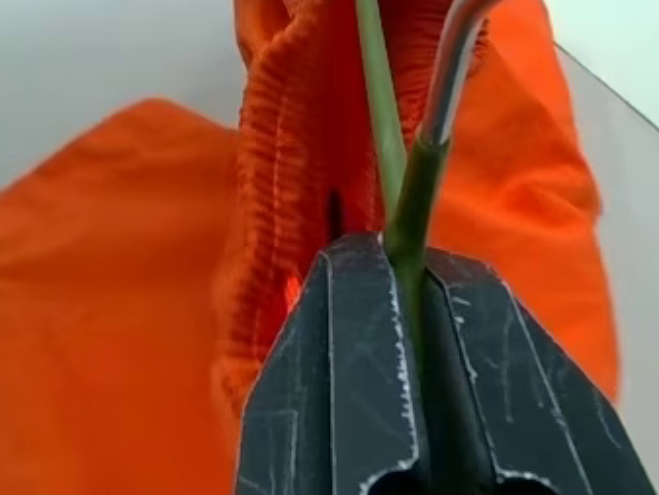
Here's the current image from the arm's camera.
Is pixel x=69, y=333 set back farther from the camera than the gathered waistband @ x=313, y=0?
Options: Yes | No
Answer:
Yes
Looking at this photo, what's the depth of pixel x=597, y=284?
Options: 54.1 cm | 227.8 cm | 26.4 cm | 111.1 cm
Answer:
26.4 cm
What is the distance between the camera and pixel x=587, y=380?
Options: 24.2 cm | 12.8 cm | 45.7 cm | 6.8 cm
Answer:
6.8 cm
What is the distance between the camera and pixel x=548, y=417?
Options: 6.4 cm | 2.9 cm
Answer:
6.4 cm
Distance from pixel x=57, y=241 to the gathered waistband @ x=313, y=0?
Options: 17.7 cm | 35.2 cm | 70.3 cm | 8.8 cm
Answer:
17.7 cm
